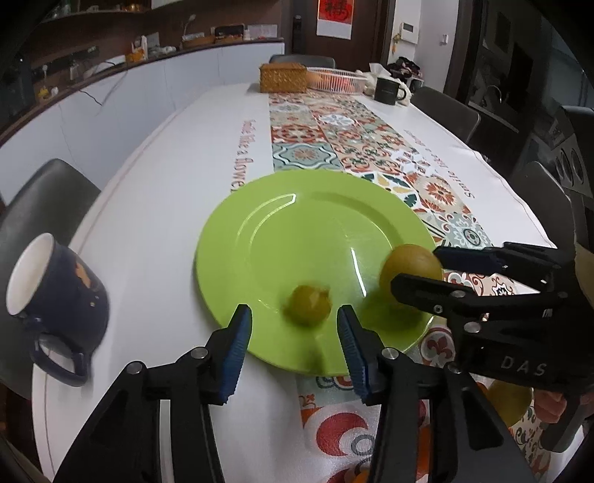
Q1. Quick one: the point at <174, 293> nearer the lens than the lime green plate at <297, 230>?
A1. yes

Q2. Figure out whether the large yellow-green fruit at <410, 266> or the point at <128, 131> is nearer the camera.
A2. large yellow-green fruit at <410, 266>

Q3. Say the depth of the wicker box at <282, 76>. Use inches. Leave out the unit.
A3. 22.8

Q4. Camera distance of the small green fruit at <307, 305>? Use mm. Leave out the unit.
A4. 147

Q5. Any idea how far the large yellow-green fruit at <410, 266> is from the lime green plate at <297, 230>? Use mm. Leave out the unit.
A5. 112

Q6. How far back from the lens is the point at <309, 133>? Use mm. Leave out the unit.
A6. 386

